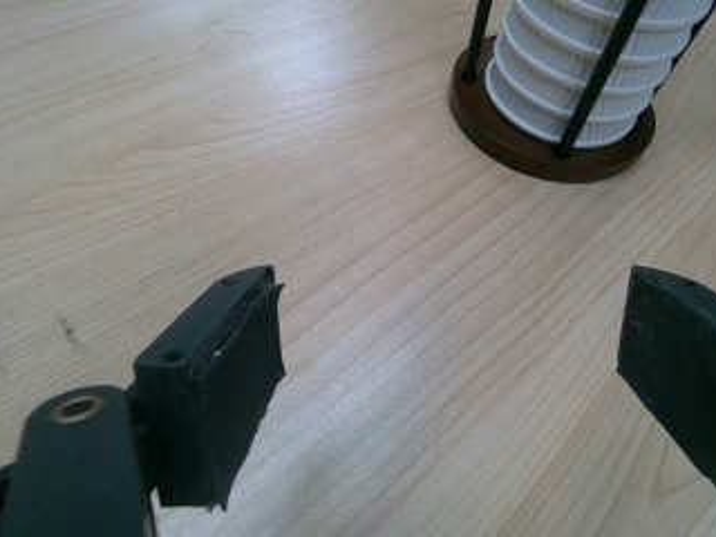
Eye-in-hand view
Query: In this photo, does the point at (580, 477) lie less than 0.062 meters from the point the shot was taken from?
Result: Nope
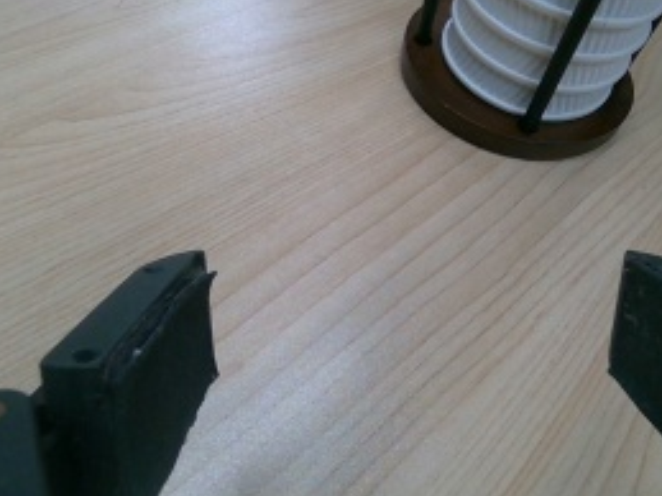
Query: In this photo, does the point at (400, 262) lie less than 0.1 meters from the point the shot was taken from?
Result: Nope
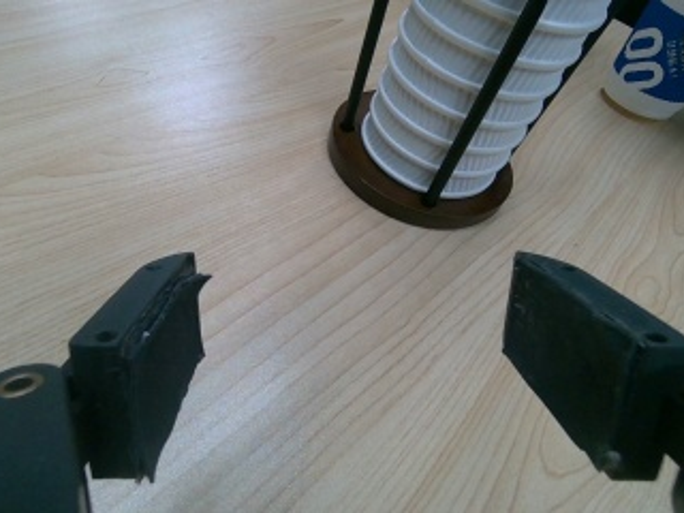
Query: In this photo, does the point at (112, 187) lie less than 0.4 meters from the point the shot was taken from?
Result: Yep
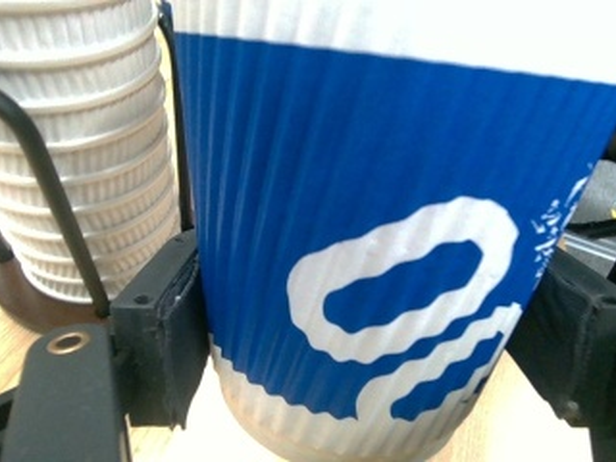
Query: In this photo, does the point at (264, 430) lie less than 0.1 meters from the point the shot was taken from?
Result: Yep
